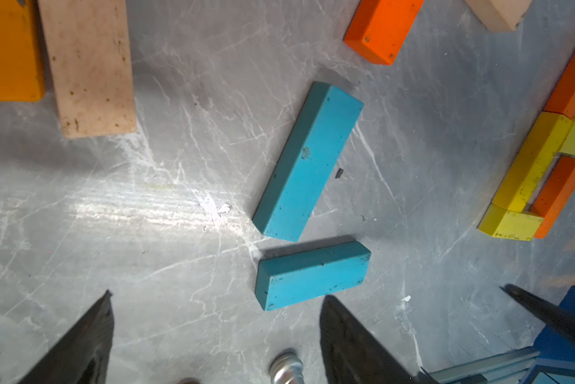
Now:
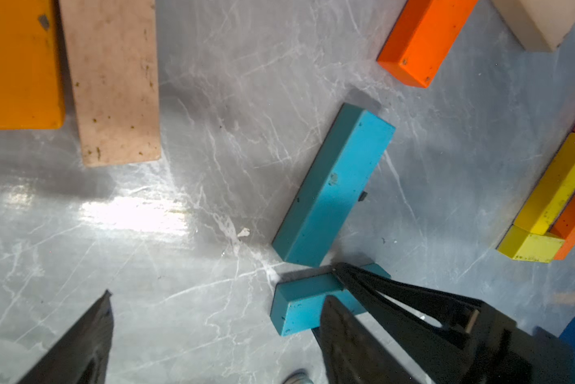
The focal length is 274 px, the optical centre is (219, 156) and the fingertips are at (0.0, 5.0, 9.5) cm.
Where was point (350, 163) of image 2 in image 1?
[321, 138]
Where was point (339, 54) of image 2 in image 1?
[306, 34]
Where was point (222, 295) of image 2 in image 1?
[206, 271]
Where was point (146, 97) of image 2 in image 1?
[119, 70]
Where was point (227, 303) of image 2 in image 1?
[211, 279]
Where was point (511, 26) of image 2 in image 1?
[472, 7]
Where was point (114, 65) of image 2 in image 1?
[88, 40]
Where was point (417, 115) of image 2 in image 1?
[387, 93]
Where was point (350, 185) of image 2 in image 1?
[323, 159]
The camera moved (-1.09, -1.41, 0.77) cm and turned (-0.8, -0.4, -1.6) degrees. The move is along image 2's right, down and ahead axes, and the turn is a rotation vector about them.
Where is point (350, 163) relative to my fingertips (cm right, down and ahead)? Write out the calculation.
Match in image 1: (321, 138)
Lens distortion: small
With the camera's turn undone = (321, 138) rotated by (0.8, 0.4, 1.6) degrees = (324, 137)
Shift in x = 324 - 350 = -26 px
Pixels from centre = 324 - 219 = 105 px
Depth = (focal length × move right - pixels from centre × move ahead) / shift = (274 × (-1.09) - 105 × 0.77) / (-26) = (-298.66 - 80.85) / (-26) = -379.51 / (-26) = 14.6 cm
Right of the camera = (x - centre x) × depth / focal length = (350 - 219) × 14.6 / 274 = 7.0 cm
Down from the camera = (y - centre y) × depth / focal length = (163 - 156) × 14.6 / 274 = 0.4 cm
Offset = (right, down, depth) - fingertips = (7.0, 0.4, 14.6) - (0.0, 5.0, 9.5) = (7.0, -4.6, 5.1) cm
Between the fingers? no
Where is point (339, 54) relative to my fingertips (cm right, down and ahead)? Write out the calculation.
Match in image 1: (306, 34)
Lens distortion: small
With the camera's turn undone = (306, 34) rotated by (0.8, 0.4, 1.6) degrees = (312, 32)
Shift in x = 312 - 339 = -27 px
Pixels from centre = 312 - 219 = 93 px
Depth = (focal length × move right - pixels from centre × move ahead) / shift = (274 × (-1.09) - 93 × 0.77) / (-27) = (-298.66 - 71.61) / (-27) = -370.27 / (-27) = 13.7 cm
Right of the camera ≈ 6.0 cm
Down from the camera ≈ -4.8 cm
Offset = (right, down, depth) - fingertips = (6.0, -4.8, 13.7) - (0.0, 5.0, 9.5) = (6.0, -9.8, 4.2) cm
Between the fingers? no
